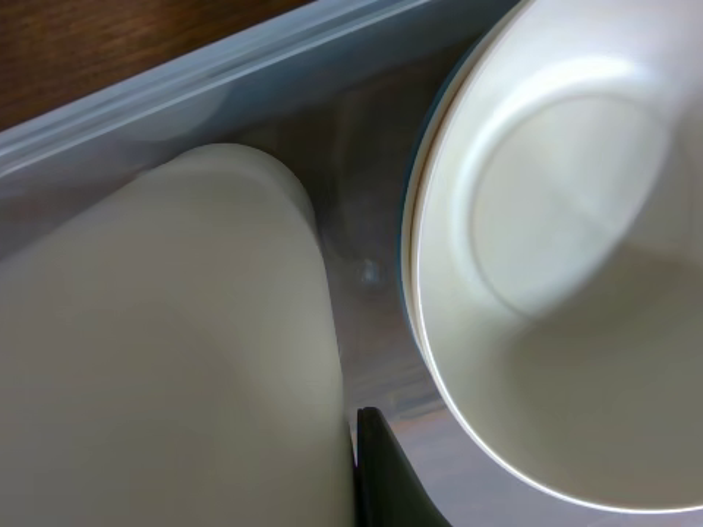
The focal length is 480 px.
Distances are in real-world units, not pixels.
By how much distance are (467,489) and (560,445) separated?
0.380ft

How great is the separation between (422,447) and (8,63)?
0.257 m

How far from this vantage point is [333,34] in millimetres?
117

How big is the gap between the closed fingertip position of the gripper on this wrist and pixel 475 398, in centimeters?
7.3

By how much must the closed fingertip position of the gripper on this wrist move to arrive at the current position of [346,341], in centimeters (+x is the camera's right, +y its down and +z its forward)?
(-0.2, 0.4, 13.5)

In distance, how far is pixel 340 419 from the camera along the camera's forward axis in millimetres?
88

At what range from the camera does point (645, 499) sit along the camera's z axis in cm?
14.6

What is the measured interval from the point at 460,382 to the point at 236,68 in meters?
0.113

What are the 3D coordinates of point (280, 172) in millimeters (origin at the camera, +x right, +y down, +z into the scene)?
(-29, -37, 192)

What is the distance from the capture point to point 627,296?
199 millimetres

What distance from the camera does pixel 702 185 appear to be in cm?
18.4

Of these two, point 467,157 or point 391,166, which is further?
point 391,166

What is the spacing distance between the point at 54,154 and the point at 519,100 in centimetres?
15.1

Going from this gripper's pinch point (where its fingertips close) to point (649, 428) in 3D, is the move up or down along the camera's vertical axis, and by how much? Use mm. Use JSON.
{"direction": "down", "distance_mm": 25}

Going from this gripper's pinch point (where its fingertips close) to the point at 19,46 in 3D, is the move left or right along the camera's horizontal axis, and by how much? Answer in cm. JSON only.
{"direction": "left", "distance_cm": 13.3}

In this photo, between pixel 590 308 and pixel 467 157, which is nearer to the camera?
pixel 467 157

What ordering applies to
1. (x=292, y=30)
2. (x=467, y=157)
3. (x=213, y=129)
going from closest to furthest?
(x=292, y=30)
(x=467, y=157)
(x=213, y=129)

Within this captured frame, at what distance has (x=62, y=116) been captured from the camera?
4.13 inches

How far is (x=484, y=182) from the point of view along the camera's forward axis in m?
0.187

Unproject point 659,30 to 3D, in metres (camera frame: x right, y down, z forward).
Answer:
(0.101, -0.077, 0.154)

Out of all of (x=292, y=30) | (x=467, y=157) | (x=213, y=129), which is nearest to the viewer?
(x=292, y=30)

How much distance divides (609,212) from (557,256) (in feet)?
0.090

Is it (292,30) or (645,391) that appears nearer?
(292,30)

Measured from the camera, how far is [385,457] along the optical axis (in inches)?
2.80

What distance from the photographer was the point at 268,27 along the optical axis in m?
0.108

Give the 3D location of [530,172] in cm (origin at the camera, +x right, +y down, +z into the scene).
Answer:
(7.1, -3.6, 18.7)

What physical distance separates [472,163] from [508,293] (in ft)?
0.187
